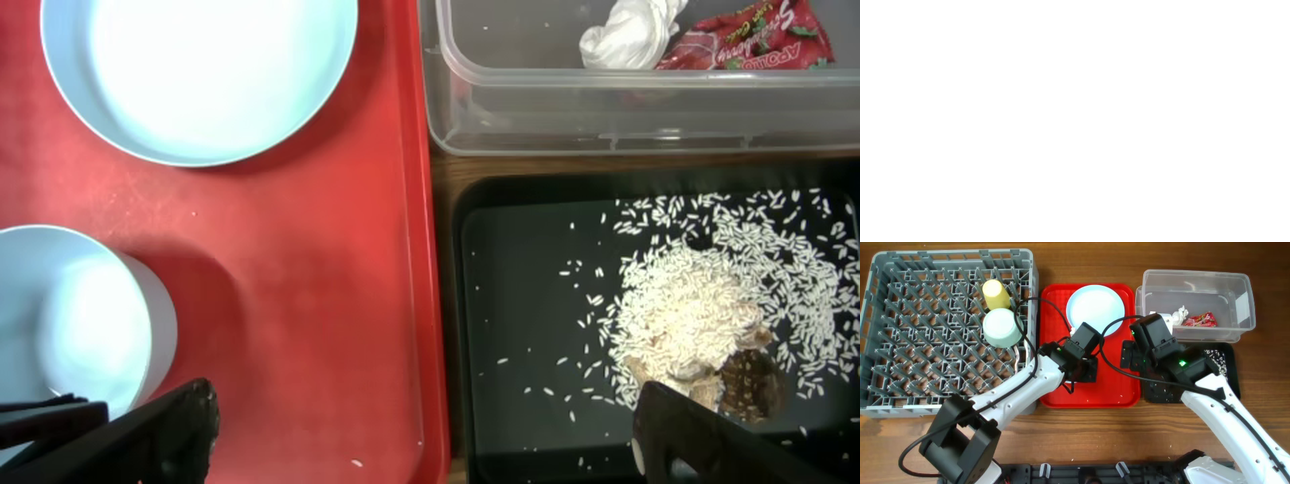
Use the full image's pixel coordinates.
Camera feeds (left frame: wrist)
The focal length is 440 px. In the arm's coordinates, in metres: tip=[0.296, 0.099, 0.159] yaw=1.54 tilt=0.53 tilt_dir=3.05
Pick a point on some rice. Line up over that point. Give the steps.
Rice: at (685, 316)
Spot straight below the gripper: (417, 327)
Offset right in the image ≈ 0.160 m
Offset up in the image ≈ 0.007 m
Image right, in the arm's axes = (cos(yaw), sin(yaw)) = (cos(1.54), sin(1.54)) = (0.031, 1.000)
Image up, in the arm's axes = (-sin(yaw), cos(yaw)) = (-1.000, 0.031)
Move = offset right * image right + offset up * image up = 0.160 * (0.031, 1.000) + 0.007 * (-1.000, 0.031) = (-0.002, 0.160) m
New position = tip + move = (0.296, 0.099) + (-0.002, 0.160) = (0.294, 0.259) m
Distance to move = sqrt((-0.002)^2 + 0.160^2) = 0.160 m
Lined up before moving (within 0.02 m)? 0.160 >= 0.02, so no
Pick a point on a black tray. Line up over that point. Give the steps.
Black tray: at (537, 270)
Spot straight below the gripper: (417, 327)
Offset right in the image ≈ 0.073 m
Offset up in the image ≈ 0.033 m
Image right, in the arm's axes = (cos(yaw), sin(yaw)) = (cos(1.54), sin(1.54)) = (0.031, 1.000)
Image up, in the arm's axes = (-sin(yaw), cos(yaw)) = (-1.000, 0.031)
Move = offset right * image right + offset up * image up = 0.073 * (0.031, 1.000) + 0.033 * (-1.000, 0.031) = (-0.031, 0.074) m
New position = tip + move = (0.296, 0.099) + (-0.031, 0.074) = (0.265, 0.173) m
Distance to move = sqrt((-0.031)^2 + 0.074^2) = 0.080 m
Lined up before moving (within 0.02 m)? 0.080 >= 0.02, so no
